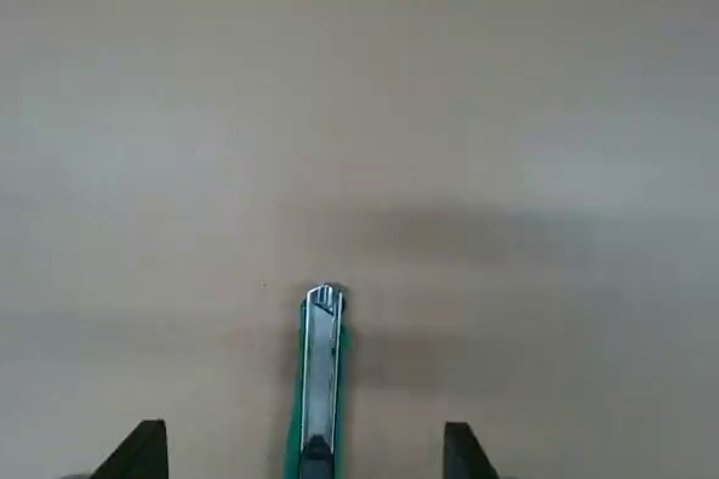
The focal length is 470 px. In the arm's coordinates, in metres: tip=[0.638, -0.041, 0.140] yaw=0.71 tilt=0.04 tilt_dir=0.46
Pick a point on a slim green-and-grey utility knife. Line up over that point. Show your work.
Slim green-and-grey utility knife: at (313, 455)
Going straight down, the gripper lands at: (315, 332)
Gap right in the image ≈ -0.002 m
Gap up in the image ≈ -0.076 m
Image right, in the arm's axes = (cos(yaw), sin(yaw)) = (cos(0.71), sin(0.71)) = (0.758, 0.652)
Image up, in the arm's axes = (-sin(yaw), cos(yaw)) = (-0.652, 0.758)
Move = gap right * image right + gap up * image up = -0.002 * (0.758, 0.652) + (-0.076) * (-0.652, 0.758) = (0.048, -0.059) m
New position = tip + move = (0.638, -0.041) + (0.048, -0.059) = (0.686, -0.100) m
Length of the move = sqrt(0.048^2 + (-0.059)^2) = 0.076 m
Lined up before moving (within 0.02 m)? 0.076 >= 0.02, so no
